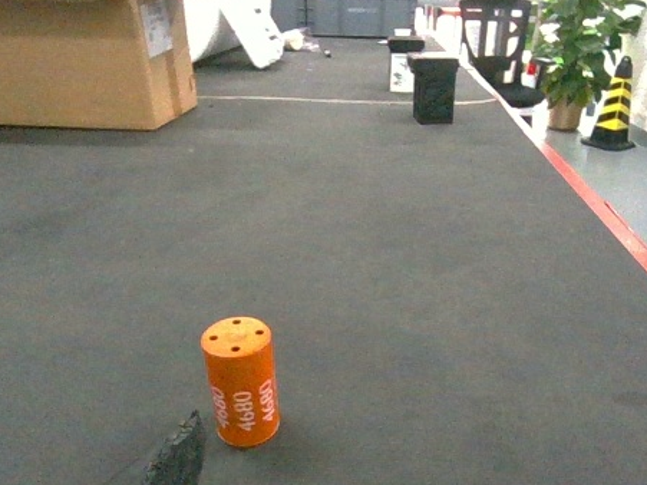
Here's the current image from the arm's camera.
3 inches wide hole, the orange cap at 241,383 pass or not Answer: yes
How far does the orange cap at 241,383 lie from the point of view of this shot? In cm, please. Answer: It's roughly 36.9 centimeters from the lens.
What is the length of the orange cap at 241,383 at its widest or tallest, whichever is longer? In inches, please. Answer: About 3.6 inches.
